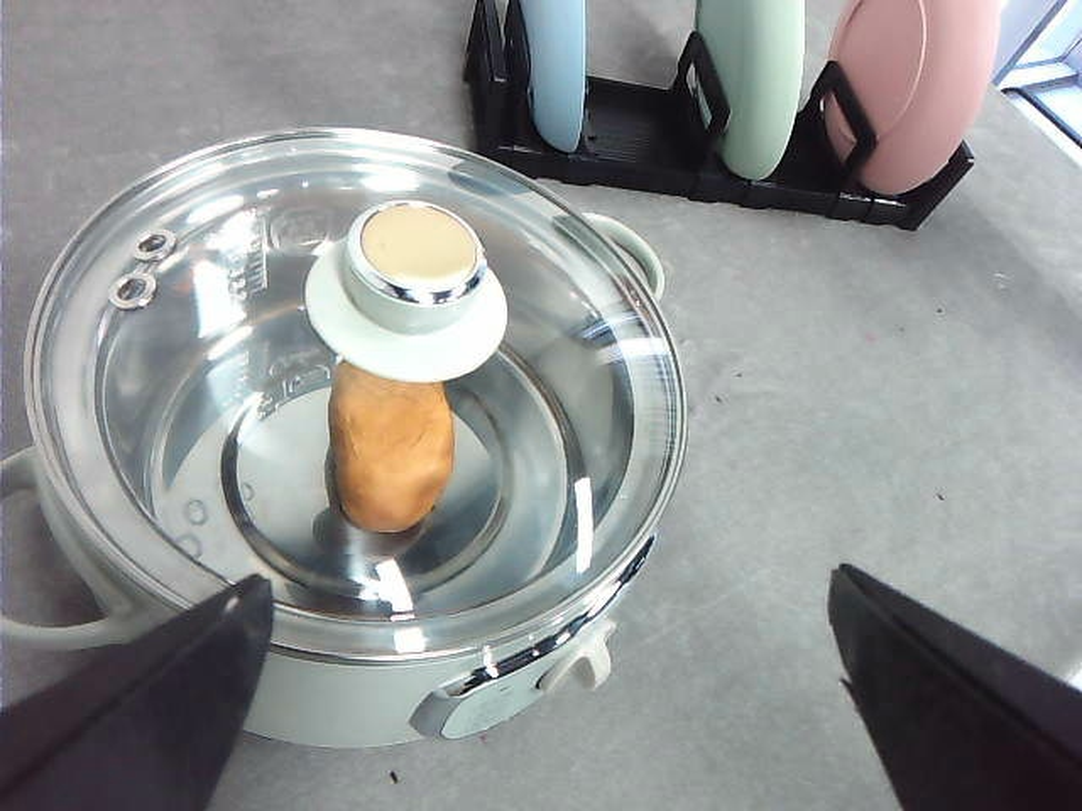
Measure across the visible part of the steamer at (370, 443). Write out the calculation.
True size ≈ 22.7 cm
Opposite edges: (25, 357), (658, 516)
Apparent size = √((658 − 25)² + (516 − 357)²) = 653 px
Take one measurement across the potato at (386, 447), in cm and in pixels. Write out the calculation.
True size ≈ 5.3 cm
Opposite edges: (330, 447), (453, 447)
Apparent size = 453 − 330 = 123 px
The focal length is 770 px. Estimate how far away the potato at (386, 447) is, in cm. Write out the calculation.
Distance from the camera = focal length × true size / apparent size = 770 × 5.3 / 123 = 33.2 cm
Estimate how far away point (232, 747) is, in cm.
10.5
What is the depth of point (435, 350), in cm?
26.6
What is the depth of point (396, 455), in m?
0.319
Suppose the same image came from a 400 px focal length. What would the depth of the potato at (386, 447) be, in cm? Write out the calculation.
Distance from the camera = focal length × true size / apparent size = 400 × 5.3 / 123 = 17.2 cm
